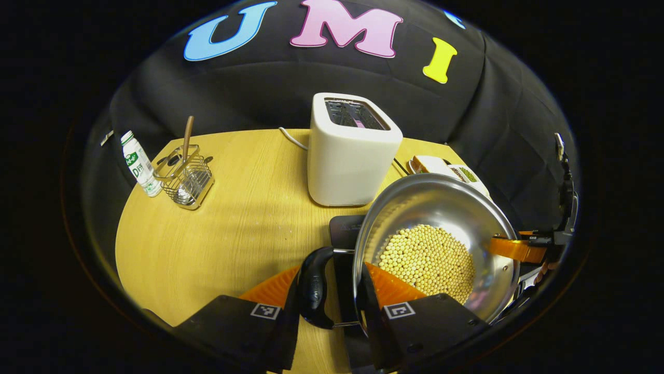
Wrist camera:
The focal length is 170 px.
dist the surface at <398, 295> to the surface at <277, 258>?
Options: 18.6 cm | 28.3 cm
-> 18.6 cm
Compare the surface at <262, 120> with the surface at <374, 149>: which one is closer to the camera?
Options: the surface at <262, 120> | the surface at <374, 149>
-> the surface at <374, 149>
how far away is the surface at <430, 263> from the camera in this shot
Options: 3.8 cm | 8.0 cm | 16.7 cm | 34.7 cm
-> 16.7 cm
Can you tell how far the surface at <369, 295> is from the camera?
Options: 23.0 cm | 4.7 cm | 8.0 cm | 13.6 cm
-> 8.0 cm
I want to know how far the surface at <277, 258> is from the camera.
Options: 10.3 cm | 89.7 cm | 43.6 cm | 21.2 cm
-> 21.2 cm
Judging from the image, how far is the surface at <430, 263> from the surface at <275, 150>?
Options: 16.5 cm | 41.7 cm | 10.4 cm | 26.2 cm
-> 41.7 cm
